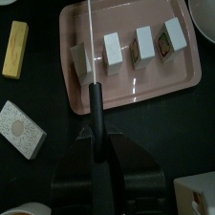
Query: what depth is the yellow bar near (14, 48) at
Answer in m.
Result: 0.254 meters.
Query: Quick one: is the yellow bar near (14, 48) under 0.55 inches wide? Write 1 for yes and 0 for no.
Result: 0
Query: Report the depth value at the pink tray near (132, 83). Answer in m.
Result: 0.246 meters.
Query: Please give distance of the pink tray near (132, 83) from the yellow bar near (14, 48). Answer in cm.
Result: 20.4 centimeters.
